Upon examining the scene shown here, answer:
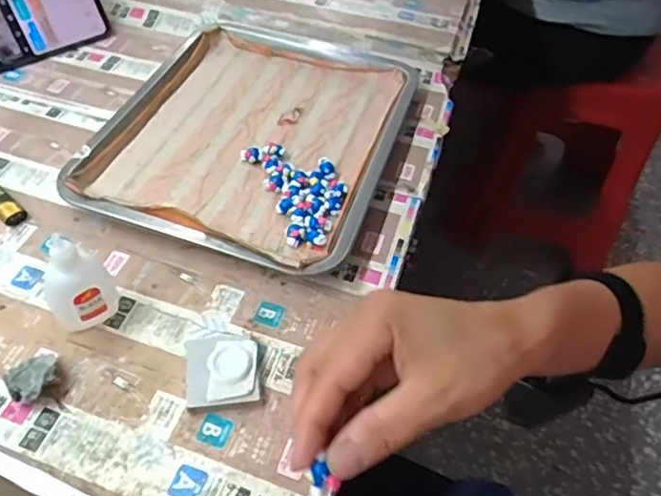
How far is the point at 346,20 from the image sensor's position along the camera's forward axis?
64.0 centimetres

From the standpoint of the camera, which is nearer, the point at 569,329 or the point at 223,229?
the point at 569,329

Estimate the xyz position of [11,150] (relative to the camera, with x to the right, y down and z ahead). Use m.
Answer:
(-0.304, -0.093, 0.522)

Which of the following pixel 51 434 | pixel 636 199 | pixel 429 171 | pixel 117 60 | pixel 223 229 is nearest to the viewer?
pixel 51 434

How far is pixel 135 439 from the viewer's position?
0.360 meters

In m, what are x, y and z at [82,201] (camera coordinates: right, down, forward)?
(-0.206, -0.039, 0.459)

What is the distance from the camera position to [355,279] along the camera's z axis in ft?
1.497

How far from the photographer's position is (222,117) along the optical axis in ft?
1.871

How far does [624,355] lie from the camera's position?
35.8 centimetres

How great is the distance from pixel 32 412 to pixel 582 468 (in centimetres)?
100.2

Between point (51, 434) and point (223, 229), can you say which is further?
point (223, 229)

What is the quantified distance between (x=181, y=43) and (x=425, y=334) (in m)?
0.502

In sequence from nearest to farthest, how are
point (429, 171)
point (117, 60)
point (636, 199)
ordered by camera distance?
point (429, 171) → point (117, 60) → point (636, 199)

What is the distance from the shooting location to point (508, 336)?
0.281m

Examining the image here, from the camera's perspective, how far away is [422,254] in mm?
1282

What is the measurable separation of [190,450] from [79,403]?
0.275 ft

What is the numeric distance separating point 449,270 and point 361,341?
1.038 meters

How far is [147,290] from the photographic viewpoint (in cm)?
43.6

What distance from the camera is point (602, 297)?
34.3 centimetres

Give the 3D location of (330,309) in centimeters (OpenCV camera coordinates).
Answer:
(0.0, 4.7, 43.7)

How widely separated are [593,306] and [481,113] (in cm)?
85.2

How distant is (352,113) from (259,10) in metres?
0.190

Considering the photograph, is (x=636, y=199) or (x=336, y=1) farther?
(x=636, y=199)
